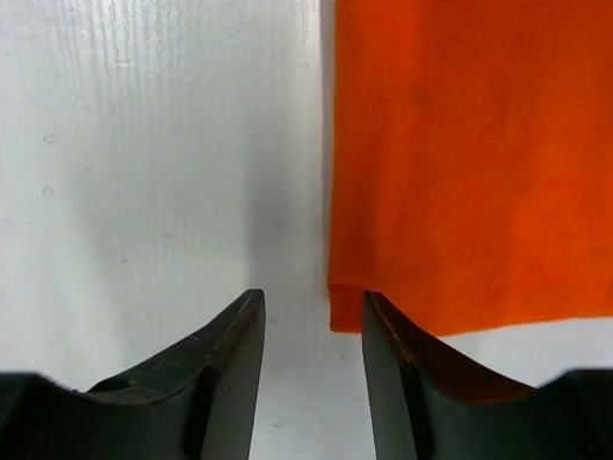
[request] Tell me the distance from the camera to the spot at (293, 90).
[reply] 14.1 cm
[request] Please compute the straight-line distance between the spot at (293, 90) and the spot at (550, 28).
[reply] 7.9 cm
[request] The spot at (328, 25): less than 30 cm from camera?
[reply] Yes
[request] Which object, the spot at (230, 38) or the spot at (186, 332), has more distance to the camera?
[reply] The spot at (186, 332)
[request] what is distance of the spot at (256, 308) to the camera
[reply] 12.8 cm
